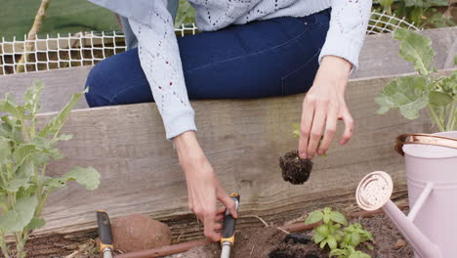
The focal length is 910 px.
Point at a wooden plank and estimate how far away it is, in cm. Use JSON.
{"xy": [228, 150], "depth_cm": 174.7}
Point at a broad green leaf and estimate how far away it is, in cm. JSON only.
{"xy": [404, 96], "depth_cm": 157.3}
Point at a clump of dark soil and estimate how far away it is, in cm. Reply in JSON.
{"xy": [295, 168], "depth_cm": 159.8}
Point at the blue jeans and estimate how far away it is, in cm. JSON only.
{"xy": [225, 63], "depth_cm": 167.9}
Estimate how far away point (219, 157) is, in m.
1.74
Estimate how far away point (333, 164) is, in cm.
181.6
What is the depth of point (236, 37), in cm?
170.5
